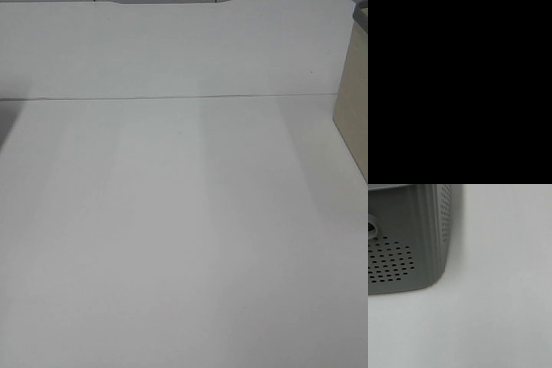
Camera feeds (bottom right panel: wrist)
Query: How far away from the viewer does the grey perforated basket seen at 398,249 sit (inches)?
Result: 14.0 in
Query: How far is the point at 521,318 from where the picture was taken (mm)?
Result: 407 mm
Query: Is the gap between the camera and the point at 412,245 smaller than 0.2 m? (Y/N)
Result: N
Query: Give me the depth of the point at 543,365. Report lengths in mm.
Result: 369 mm
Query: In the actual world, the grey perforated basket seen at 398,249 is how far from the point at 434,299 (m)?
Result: 0.103 m
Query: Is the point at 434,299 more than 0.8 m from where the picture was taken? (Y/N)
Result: N
